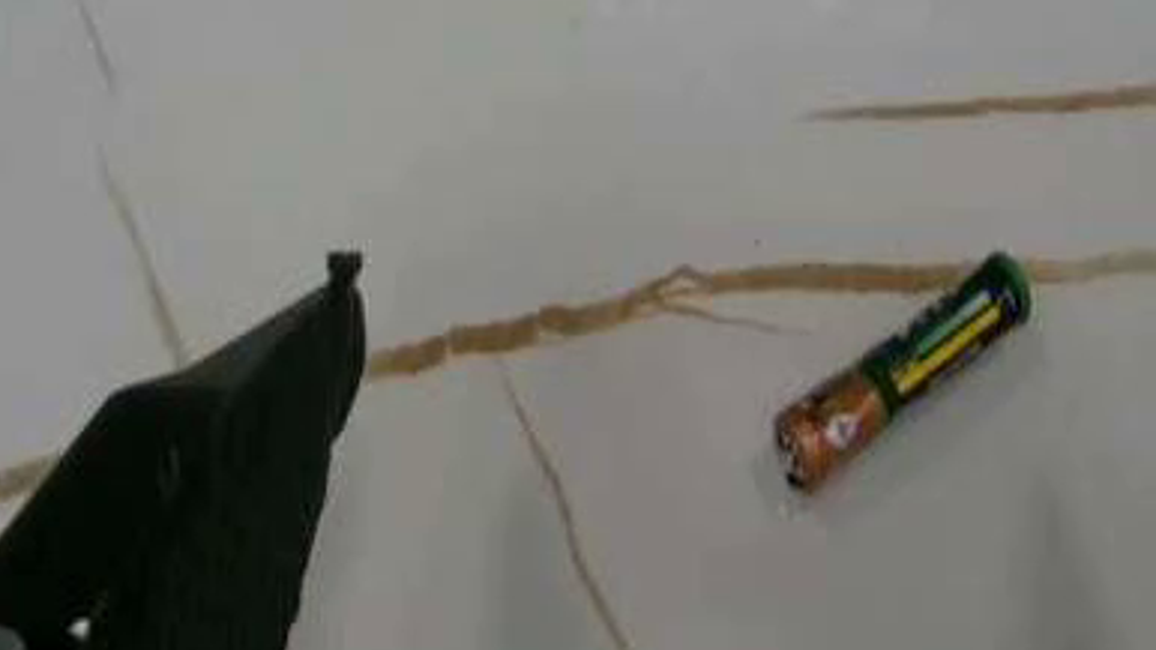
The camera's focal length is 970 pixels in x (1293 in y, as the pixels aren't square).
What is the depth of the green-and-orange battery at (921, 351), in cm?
13.9
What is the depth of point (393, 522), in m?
0.137
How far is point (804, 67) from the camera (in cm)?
17.7
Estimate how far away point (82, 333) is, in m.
0.154
